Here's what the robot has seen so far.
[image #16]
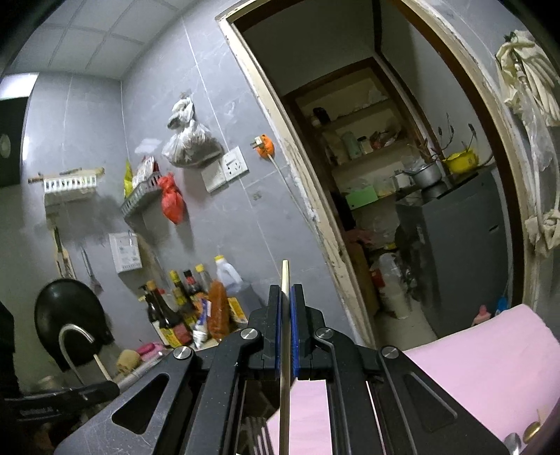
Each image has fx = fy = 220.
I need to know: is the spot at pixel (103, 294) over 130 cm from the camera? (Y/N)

N

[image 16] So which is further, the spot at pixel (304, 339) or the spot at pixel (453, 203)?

spot at pixel (453, 203)

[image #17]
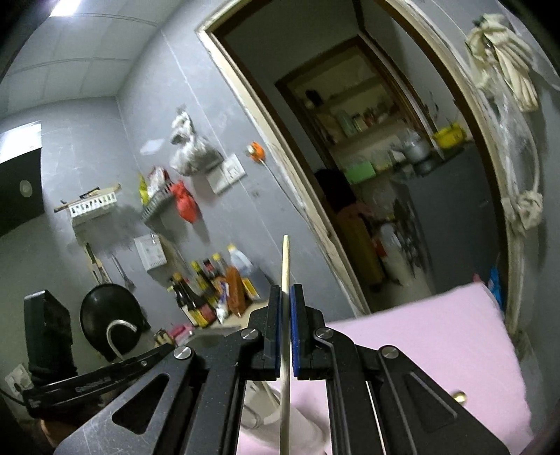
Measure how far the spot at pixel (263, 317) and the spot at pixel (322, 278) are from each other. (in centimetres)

71.2

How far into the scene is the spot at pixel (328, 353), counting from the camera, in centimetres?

7.4

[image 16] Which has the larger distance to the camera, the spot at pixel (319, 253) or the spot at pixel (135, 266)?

spot at pixel (135, 266)

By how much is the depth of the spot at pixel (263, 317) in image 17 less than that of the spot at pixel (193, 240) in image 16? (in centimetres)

67.0

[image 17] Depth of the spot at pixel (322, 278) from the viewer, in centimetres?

78.2

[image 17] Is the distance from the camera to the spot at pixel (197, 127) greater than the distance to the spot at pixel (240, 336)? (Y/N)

Y

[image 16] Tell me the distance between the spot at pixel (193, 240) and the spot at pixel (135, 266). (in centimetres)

27.7

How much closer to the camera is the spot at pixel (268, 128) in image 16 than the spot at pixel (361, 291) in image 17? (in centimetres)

21.6

